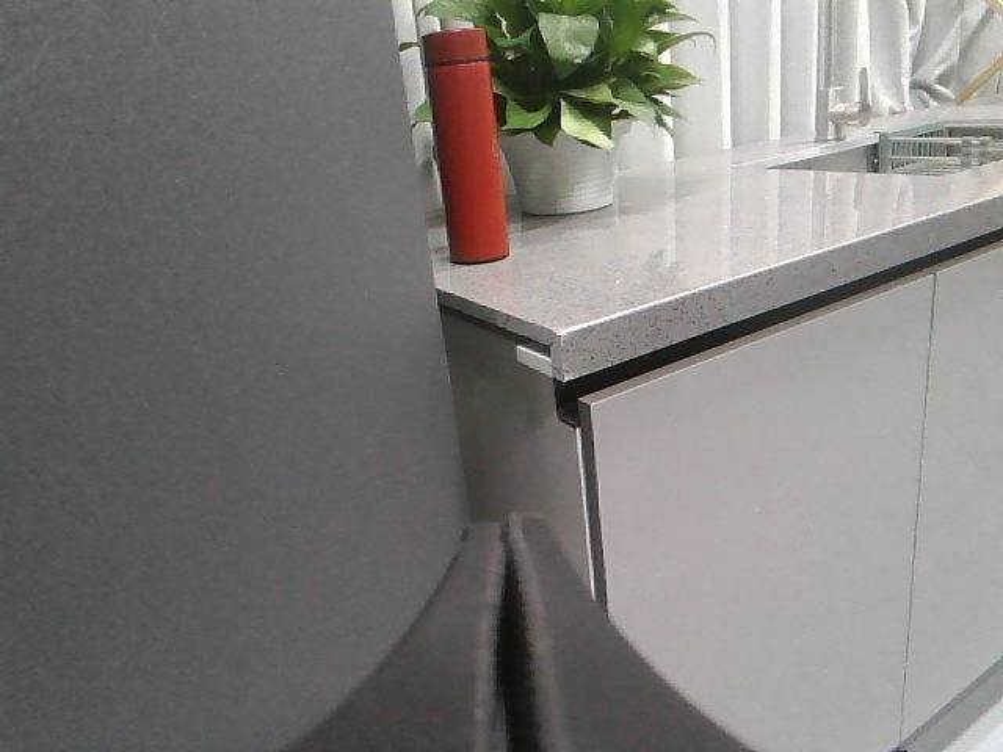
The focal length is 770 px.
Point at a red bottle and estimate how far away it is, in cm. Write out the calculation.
Position in the image: (461, 94)
Endpoints: (436, 150), (497, 142)
Apparent size = √((497 − 436)² + (150 − 142)²) = 62 px
Real size ≈ 7.1 cm
Depth = focal length × real size / apparent size = 770 × 7.1 / 62 = 88.2 cm
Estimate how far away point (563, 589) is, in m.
0.093
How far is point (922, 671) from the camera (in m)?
1.176
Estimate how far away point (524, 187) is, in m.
1.095
